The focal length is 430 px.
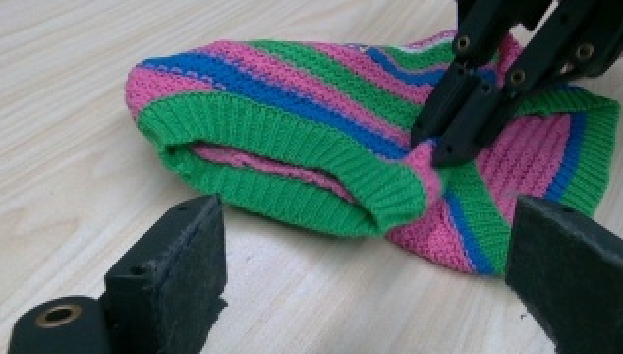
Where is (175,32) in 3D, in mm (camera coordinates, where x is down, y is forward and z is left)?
(-86, 263, 81)

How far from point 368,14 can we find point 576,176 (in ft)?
0.560

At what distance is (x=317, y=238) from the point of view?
17.8cm

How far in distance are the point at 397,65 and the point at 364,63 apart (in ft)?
0.070

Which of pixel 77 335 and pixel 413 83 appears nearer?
pixel 77 335

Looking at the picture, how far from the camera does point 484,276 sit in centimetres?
17.2

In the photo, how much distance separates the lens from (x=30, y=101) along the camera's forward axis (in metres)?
0.218

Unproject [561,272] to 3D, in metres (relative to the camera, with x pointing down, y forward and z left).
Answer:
(0.019, 0.080, -0.049)

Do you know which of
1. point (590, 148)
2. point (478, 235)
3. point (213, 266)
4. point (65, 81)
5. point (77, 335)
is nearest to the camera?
point (77, 335)

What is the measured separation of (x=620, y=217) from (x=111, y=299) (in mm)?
222

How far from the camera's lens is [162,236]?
0.077 m

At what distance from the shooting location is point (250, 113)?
18.5cm

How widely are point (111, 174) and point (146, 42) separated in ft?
0.323

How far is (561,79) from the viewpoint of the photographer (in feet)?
0.498

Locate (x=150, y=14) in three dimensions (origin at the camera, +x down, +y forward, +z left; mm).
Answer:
(-100, 272, 99)

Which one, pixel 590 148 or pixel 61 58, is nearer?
pixel 590 148

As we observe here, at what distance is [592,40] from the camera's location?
5.56 inches

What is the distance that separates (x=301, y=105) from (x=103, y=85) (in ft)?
0.366

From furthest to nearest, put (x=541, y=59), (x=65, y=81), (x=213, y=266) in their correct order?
(x=65, y=81)
(x=541, y=59)
(x=213, y=266)

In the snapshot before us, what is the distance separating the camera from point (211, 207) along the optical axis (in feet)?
0.294

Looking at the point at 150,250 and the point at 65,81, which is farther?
the point at 65,81

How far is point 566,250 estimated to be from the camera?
79 mm

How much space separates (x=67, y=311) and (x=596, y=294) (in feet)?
0.287
